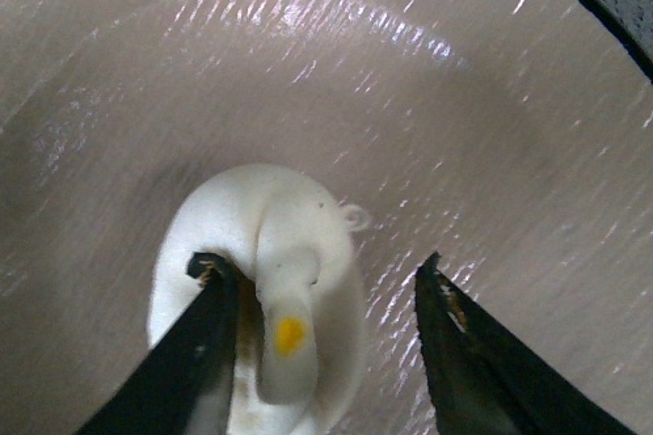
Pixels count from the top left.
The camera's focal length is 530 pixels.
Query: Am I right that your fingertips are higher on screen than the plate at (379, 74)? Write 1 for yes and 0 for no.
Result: 0.
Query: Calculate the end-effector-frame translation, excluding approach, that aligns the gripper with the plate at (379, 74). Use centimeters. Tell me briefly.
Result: Jog 2.0 cm to the right and 2.2 cm up.
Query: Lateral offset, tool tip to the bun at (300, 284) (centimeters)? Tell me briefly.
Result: My estimate is 0.4 cm to the left.
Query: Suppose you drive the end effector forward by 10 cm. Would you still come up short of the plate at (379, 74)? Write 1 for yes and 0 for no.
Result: 0
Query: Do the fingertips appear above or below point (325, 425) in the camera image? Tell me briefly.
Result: In the camera image, the fingertips are above point (325, 425).
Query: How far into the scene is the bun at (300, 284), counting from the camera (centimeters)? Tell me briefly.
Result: I'd say 9.2 cm.
